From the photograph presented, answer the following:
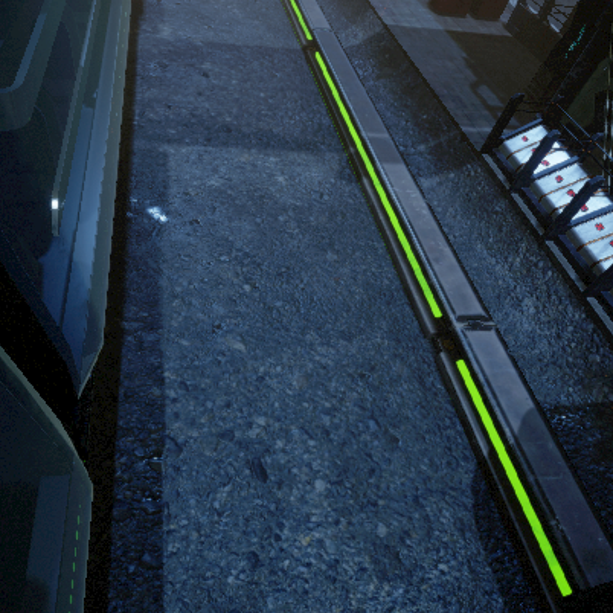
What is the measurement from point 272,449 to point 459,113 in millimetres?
8491

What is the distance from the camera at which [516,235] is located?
9.09 metres

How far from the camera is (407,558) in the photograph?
240 inches

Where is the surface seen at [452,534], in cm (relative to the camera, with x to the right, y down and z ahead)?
(169, 271, 642)

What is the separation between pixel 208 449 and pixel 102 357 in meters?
1.95

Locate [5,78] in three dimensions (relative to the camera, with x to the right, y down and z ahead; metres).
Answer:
(-4.15, -3.14, 6.00)

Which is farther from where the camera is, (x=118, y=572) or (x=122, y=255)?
(x=122, y=255)

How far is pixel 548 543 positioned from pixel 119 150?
9.36 meters

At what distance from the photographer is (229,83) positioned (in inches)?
469

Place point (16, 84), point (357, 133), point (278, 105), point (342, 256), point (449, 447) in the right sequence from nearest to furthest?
point (16, 84) → point (449, 447) → point (342, 256) → point (357, 133) → point (278, 105)

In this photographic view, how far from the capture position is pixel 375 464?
6703mm

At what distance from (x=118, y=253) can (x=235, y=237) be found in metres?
2.08

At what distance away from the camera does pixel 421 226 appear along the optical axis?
8.81m

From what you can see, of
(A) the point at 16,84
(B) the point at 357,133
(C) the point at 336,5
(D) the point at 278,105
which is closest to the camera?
(A) the point at 16,84

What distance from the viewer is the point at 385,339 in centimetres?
802

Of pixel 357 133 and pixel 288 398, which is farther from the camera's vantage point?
pixel 357 133

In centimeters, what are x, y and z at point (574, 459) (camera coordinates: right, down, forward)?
(350, 200, 728)

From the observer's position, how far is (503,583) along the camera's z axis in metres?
6.25

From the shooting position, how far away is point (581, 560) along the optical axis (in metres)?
5.87

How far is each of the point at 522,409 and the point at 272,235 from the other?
471 cm

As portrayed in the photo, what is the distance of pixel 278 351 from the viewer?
7374 mm

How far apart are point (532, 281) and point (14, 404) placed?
328 inches

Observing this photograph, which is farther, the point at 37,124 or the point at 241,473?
the point at 241,473
